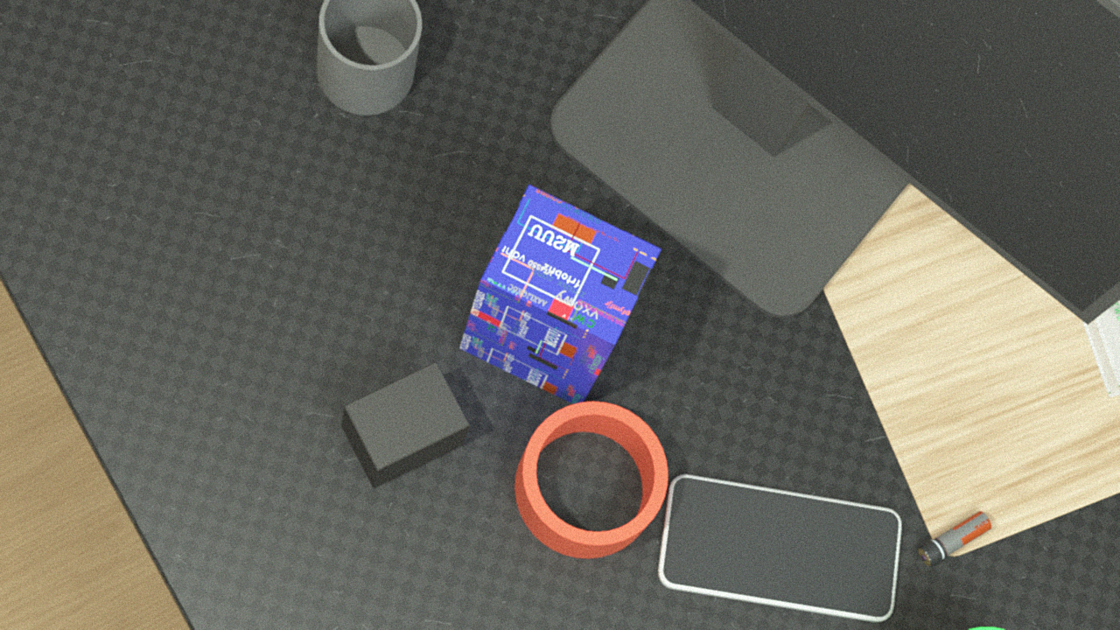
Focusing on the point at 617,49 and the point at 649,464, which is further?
the point at 617,49

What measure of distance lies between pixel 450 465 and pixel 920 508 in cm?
31.4

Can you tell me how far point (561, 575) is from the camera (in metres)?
1.451

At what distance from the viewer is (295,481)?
144.6 centimetres

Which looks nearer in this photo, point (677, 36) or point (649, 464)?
point (649, 464)

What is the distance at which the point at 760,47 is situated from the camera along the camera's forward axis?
1403 millimetres

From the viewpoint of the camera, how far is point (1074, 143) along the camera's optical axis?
124.2 cm

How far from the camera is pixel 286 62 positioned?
1525 mm

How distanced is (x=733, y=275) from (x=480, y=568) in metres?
0.261

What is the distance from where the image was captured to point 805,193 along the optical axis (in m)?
1.534

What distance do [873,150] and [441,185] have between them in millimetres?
295

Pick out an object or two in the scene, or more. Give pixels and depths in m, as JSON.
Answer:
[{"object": "box", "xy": [404, 424], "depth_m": 1.406}]

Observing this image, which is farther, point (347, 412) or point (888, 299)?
point (888, 299)

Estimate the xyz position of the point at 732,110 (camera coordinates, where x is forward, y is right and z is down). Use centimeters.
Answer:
(152.5, 11.7, -13.8)

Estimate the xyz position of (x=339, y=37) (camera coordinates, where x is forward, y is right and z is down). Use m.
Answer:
(1.530, -0.150, -0.189)

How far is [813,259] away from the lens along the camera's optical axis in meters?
1.521

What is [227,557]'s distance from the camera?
142.7 centimetres

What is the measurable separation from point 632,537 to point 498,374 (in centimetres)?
14.6
